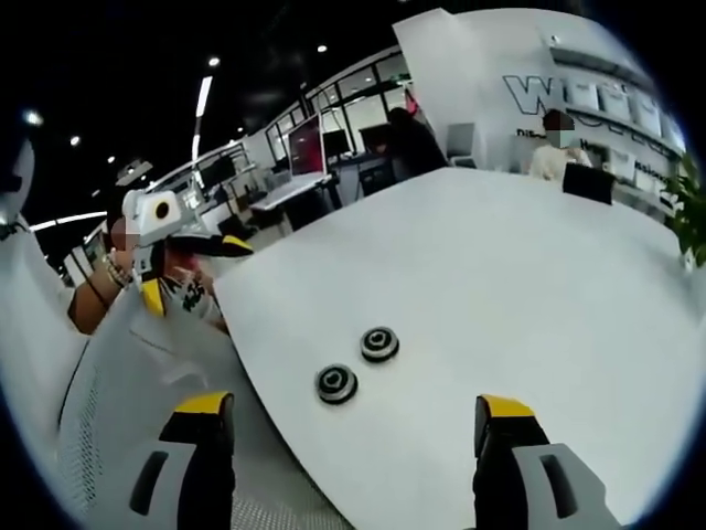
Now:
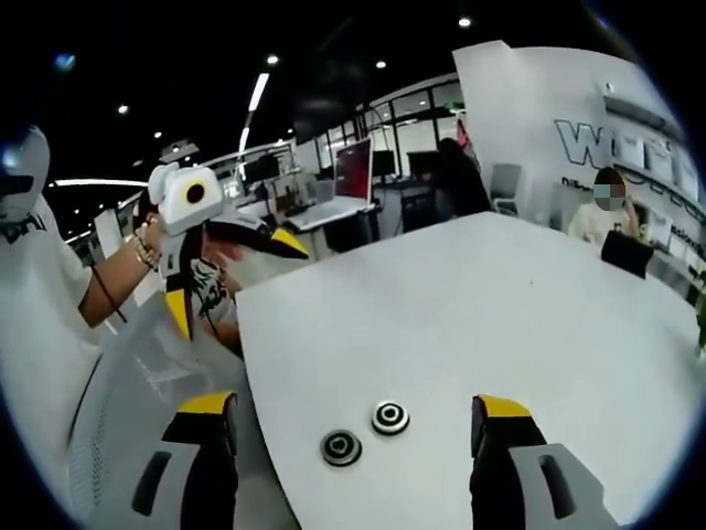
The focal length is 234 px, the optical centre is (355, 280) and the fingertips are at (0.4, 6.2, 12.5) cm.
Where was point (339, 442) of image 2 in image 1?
[333, 376]
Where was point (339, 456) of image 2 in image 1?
[334, 391]
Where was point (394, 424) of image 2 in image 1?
[383, 348]
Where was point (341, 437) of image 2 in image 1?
[334, 371]
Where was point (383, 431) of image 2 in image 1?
[373, 357]
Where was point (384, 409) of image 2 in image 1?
[371, 335]
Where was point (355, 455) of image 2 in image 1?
[351, 388]
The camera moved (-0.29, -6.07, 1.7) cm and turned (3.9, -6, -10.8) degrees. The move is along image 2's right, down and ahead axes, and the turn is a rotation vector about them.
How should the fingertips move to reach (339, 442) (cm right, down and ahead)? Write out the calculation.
Same point in image 1: (333, 376)
Lens distortion: too large to triangulate
Depth ≈ 20.3 cm
Right of the camera ≈ -1.7 cm
Down from the camera ≈ 17.0 cm
Offset = (right, down, depth) - fingertips = (-1.7, 17.0, 20.3) - (0.4, 6.2, 12.5) = (-2.1, 10.8, 7.8) cm
Between the fingers? no
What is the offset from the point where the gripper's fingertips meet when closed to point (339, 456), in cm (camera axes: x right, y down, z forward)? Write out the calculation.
Same point in image 1: (334, 391)
Lens distortion: too large to triangulate
Depth ≈ 18.8 cm
Right of the camera ≈ -1.6 cm
Down from the camera ≈ 17.9 cm
Offset = (right, down, depth) - fingertips = (-1.6, 17.9, 18.8) - (0.4, 6.2, 12.5) = (-2.0, 11.7, 6.3) cm
Between the fingers? no
